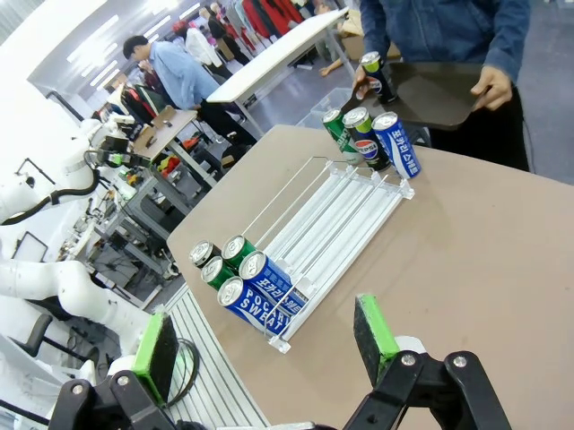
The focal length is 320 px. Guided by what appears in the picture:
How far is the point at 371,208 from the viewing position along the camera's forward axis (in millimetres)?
628

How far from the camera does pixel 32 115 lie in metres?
2.644

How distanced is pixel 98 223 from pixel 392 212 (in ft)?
8.711

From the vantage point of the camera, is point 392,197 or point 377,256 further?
point 392,197

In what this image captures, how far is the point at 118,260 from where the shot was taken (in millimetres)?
3274

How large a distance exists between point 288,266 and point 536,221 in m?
0.470

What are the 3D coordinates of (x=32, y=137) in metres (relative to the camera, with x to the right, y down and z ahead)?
(-2.627, -0.874, 2.538)

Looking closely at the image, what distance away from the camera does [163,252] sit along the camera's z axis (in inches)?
118.57

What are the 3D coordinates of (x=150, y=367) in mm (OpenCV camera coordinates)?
(-48, 51, 98)

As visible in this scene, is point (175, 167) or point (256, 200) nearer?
point (256, 200)

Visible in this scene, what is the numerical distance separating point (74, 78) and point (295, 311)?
4.903 m

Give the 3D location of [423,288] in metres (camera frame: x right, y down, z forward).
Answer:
(0.210, 0.103, 0.466)

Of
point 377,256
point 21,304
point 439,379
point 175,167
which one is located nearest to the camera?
point 439,379

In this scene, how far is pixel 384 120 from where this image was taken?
568 millimetres

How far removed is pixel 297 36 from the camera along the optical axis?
2.178 metres

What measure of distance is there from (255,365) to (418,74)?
2.689 feet

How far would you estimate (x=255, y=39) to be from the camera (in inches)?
160.39

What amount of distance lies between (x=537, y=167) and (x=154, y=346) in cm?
189.4

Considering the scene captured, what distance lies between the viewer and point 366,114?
0.611m

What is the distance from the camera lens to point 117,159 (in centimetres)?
74.9

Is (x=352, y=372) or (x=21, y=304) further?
(x=21, y=304)

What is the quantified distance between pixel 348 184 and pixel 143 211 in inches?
96.77

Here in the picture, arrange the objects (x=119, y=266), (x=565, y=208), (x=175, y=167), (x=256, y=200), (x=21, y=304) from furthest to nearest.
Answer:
(x=175, y=167) > (x=119, y=266) > (x=21, y=304) > (x=256, y=200) > (x=565, y=208)
